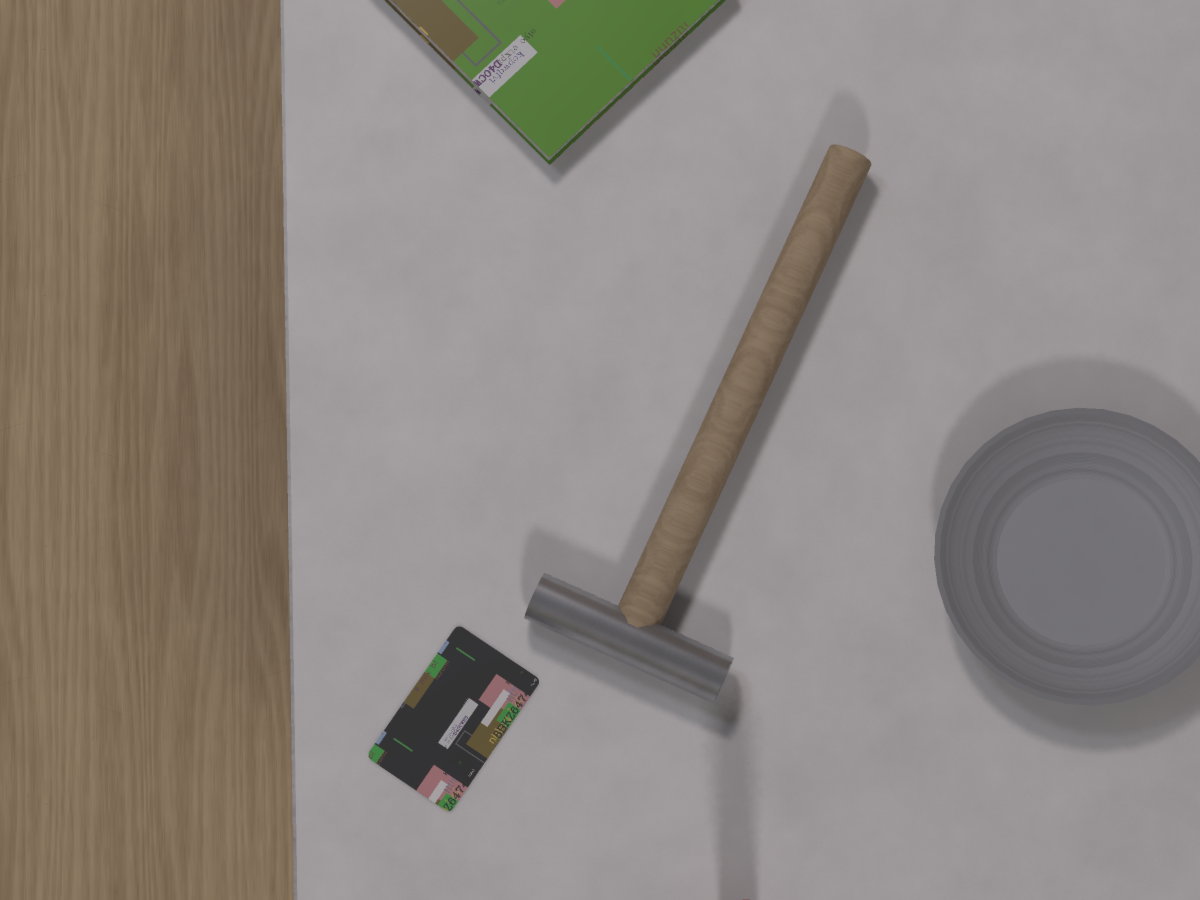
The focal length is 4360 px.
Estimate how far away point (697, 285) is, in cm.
236.6
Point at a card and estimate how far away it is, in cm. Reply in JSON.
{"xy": [453, 718], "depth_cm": 231.6}
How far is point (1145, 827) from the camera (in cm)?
230.7
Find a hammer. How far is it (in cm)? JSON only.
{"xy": [709, 461], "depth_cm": 232.0}
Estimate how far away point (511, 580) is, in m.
2.333
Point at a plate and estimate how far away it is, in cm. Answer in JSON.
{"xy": [1075, 556], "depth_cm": 233.3}
